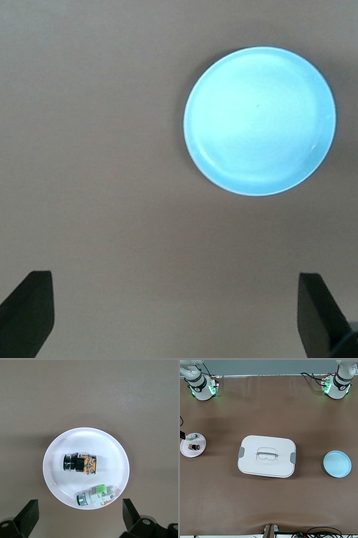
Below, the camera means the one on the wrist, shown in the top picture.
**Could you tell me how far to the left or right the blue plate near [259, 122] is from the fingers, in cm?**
Right by 8.3 centimetres

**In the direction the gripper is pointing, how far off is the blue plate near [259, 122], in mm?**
364 millimetres

